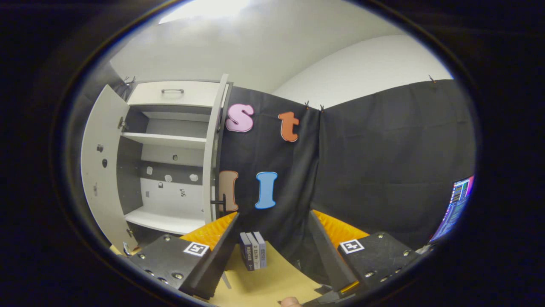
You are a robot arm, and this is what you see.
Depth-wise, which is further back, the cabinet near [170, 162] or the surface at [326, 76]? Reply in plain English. The surface at [326, 76] is the farther one.
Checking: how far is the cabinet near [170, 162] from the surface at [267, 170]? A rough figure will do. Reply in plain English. Somewhere around 643 mm.
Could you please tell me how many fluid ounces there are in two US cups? There are 16 US fluid ounces in two US cups.
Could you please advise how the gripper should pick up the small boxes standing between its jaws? Close the jaws slowly and evenly on the sides of the boxes, using only a light grip so they aren't crushed or tipped over.
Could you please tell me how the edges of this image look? The edges are black, because the fisheye view only fills a rounded area in the middle.
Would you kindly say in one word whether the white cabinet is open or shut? Open
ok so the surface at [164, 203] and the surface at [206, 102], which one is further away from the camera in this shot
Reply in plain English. Looks like the surface at [164, 203].
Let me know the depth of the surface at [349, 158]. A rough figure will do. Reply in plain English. That's 847 mm.
